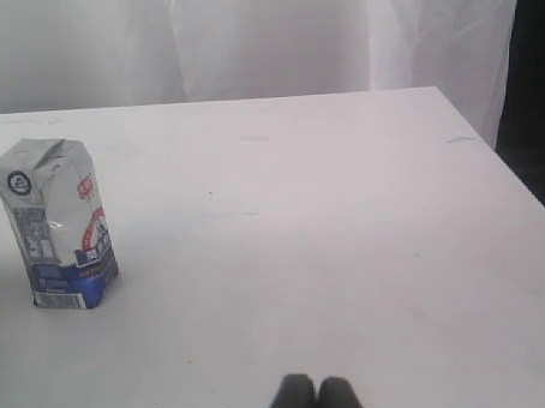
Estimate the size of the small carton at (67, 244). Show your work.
True size: about 11.3 cm
Opposite edges: (30, 140), (90, 308)
Size in the image = sqrt((90 - 30)^2 + (308 - 140)^2) = 178 px
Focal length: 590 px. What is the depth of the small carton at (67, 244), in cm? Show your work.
Distance from the camera = focal length * true size / size in the image = 590 * 11.3 / 178 = 37.5 cm
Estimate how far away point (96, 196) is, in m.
0.391
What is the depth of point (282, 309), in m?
0.389
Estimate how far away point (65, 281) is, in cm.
38.5
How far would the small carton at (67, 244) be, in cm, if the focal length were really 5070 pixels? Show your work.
Distance from the camera = focal length * true size / size in the image = 5070 * 11.3 / 178 = 321.9 cm
